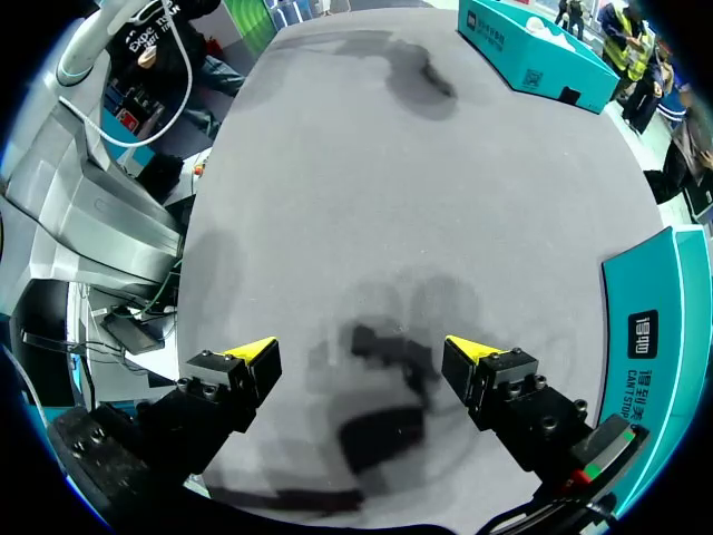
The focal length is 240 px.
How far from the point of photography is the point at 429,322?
22.6 centimetres

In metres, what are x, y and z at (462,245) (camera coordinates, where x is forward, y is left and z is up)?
(0.243, -0.111, 0.012)

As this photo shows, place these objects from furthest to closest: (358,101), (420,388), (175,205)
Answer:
1. (175,205)
2. (358,101)
3. (420,388)

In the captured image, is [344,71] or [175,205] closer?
[344,71]

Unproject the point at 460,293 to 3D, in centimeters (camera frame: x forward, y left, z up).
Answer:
(22.9, -10.3, -3.9)

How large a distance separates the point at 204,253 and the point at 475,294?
364mm

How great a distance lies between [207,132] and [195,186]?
0.681m

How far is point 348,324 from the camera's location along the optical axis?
0.238 metres

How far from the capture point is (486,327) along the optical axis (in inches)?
8.42

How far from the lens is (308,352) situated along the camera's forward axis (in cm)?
23.6

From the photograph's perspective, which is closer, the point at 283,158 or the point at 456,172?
the point at 456,172

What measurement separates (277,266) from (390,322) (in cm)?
14.5

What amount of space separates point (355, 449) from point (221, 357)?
0.216 m

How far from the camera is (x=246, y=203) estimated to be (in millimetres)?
307

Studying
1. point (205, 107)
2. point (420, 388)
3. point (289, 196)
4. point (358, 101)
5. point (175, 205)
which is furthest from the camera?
point (205, 107)

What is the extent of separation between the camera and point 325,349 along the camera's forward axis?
0.234 metres

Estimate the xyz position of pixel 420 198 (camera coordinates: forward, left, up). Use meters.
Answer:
(0.267, -0.069, 0.068)

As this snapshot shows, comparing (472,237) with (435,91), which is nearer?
(472,237)

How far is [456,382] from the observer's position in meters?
0.090

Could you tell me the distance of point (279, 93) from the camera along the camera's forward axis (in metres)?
0.387

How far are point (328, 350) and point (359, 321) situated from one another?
0.046 metres

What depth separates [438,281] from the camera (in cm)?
23.7

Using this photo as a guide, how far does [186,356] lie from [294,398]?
0.614ft
